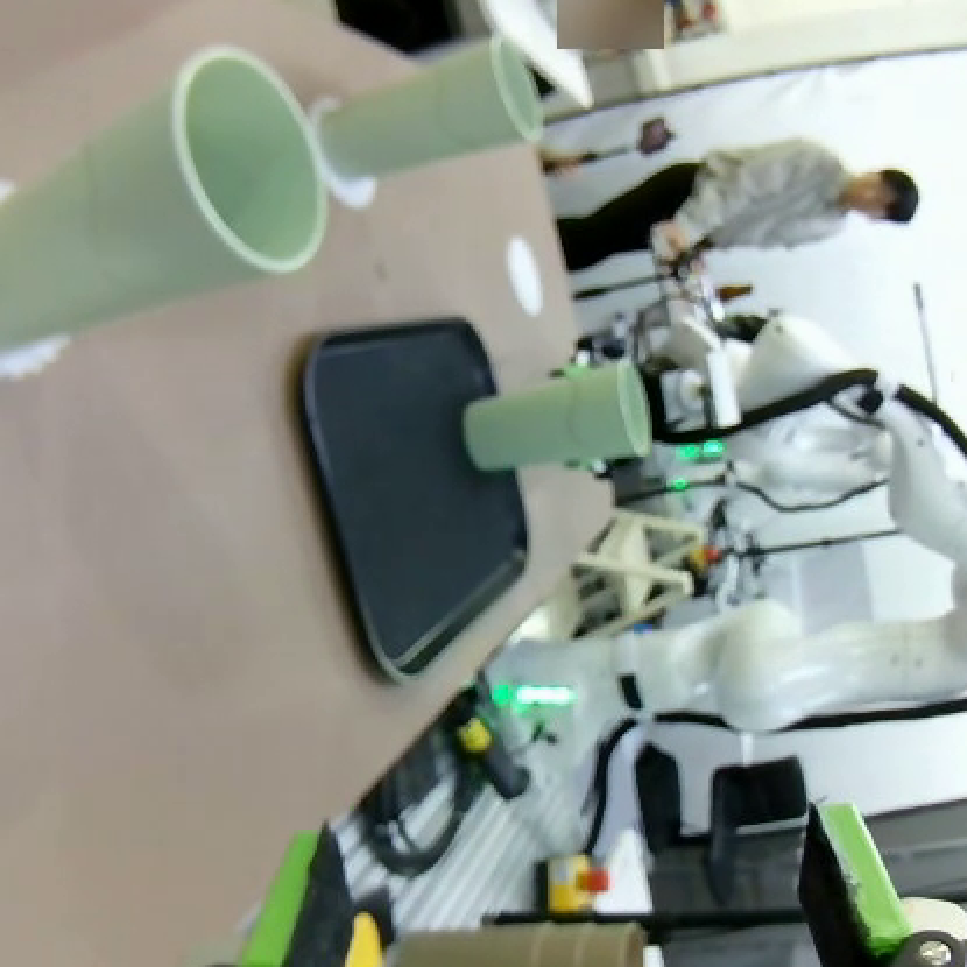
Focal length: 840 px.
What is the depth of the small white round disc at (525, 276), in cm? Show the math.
Actual size ≈ 10.8 cm
Endpoints: (512, 237), (538, 315)
Apparent size = √((538 − 512)² + (315 − 237)²) = 82 px
Depth = focal length × actual size / apparent size = 840 × 10.8 / 82 = 110.6 cm
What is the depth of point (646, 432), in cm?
77.6
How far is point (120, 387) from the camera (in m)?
0.403
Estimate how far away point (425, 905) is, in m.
0.927
